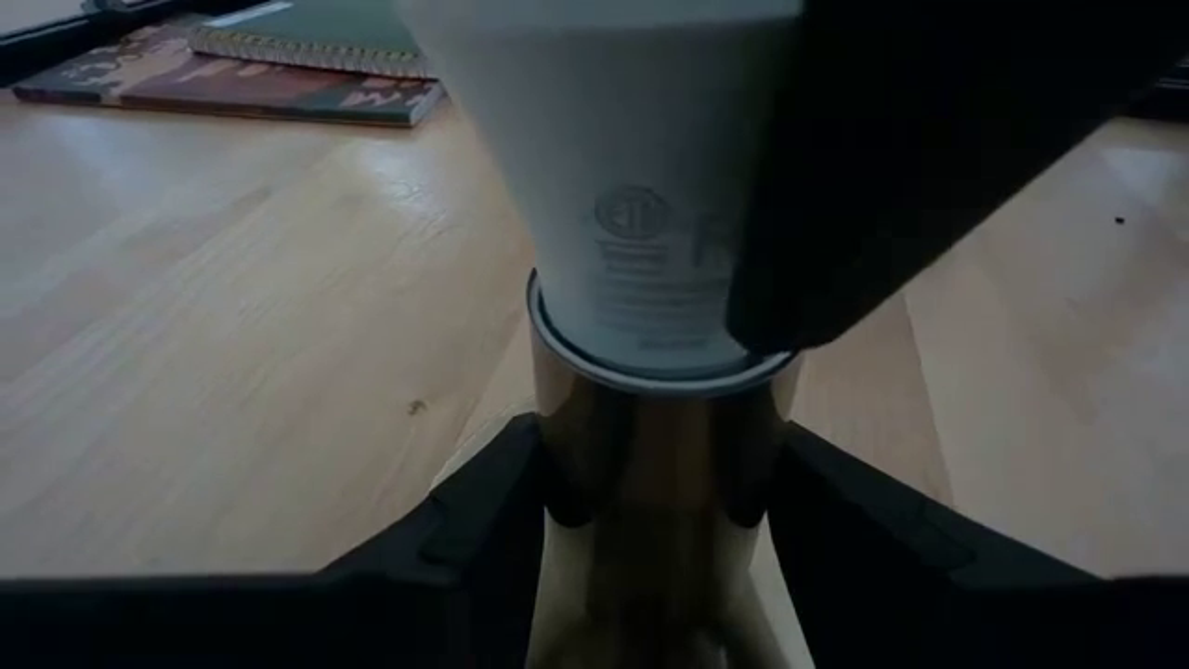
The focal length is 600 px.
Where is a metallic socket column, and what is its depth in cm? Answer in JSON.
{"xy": [662, 446], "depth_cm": 7.5}
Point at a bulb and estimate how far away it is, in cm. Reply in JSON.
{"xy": [614, 91], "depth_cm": 4.7}
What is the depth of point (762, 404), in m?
0.075
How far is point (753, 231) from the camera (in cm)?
5.6
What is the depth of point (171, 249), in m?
0.223
